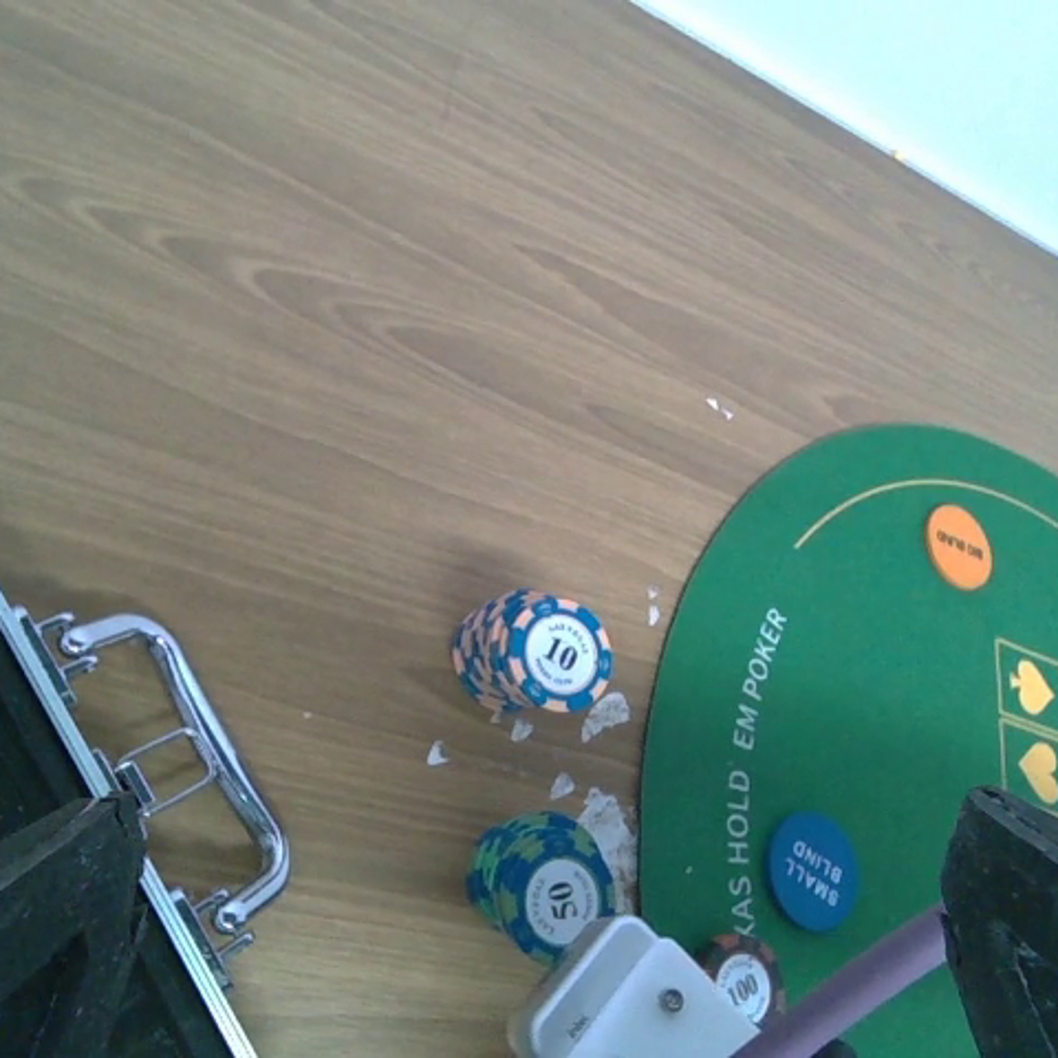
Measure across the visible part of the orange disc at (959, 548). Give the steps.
Actual size ≈ 4.9 cm
Edges: (939, 508), (978, 587)
Apparent size = √((978 - 939)² + (587 - 508)²) = 88 px
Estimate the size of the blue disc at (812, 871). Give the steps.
Actual size ≈ 4.8 cm
Edges: (812, 812), (812, 931)
Apparent size = 931 - 812 = 119 px
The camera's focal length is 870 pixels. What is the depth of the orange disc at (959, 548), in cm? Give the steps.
Depth = focal length · actual size / apparent size = 870 · 4.9 / 88 = 48.4 cm
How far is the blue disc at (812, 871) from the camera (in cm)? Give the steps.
Depth = focal length · actual size / apparent size = 870 · 4.8 / 119 = 35.1 cm
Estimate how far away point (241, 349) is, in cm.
33.8
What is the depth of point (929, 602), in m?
0.459
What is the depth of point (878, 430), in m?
0.487
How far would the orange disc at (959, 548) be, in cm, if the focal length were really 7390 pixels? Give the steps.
Depth = focal length · actual size / apparent size = 7390 · 4.9 / 88 = 411.5 cm
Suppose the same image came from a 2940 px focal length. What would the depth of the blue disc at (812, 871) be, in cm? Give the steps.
Depth = focal length · actual size / apparent size = 2940 · 4.8 / 119 = 118.6 cm
